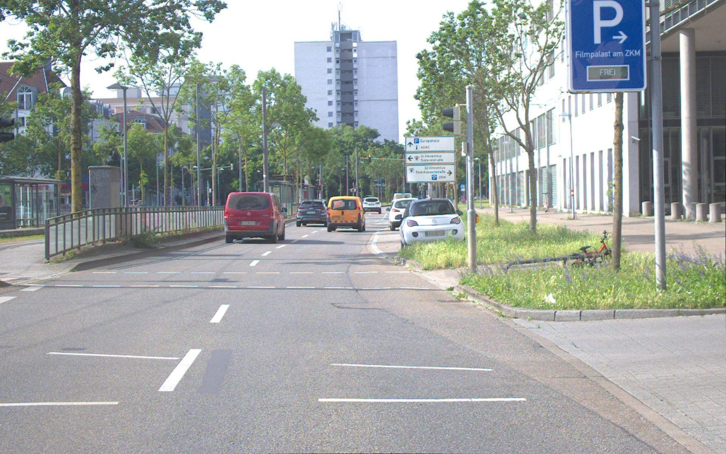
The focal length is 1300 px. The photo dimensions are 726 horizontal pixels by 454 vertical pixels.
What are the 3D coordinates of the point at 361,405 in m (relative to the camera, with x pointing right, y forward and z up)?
(0.01, 9.80, -1.37)

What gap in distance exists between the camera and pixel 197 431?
28.6ft

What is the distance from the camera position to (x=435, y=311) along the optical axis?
1848 centimetres

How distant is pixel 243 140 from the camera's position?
7414 cm

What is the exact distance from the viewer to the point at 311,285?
78.2 feet

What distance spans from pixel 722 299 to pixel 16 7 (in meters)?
24.5

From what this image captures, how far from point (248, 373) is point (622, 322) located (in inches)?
238

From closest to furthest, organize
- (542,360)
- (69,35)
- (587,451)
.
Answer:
(587,451) < (542,360) < (69,35)

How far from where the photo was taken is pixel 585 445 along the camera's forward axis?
8.17m

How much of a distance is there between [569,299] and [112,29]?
1895cm

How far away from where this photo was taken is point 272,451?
7.91 m

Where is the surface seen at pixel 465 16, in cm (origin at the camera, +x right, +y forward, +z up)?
(276, 3404, 537)

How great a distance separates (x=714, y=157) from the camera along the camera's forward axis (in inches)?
2217

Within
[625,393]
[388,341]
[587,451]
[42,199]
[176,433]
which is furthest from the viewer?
[42,199]

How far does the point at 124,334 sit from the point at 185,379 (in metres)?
4.17

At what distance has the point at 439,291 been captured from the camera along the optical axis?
22480 mm

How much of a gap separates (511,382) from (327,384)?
5.19 ft

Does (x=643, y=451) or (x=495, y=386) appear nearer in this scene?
(x=643, y=451)

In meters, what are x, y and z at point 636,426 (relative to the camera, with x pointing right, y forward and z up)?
(1.89, 8.84, -1.39)

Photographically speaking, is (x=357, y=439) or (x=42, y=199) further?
(x=42, y=199)

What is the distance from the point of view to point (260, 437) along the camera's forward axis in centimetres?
836

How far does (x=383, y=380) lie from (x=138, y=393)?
7.17 ft

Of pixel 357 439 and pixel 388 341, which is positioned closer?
pixel 357 439
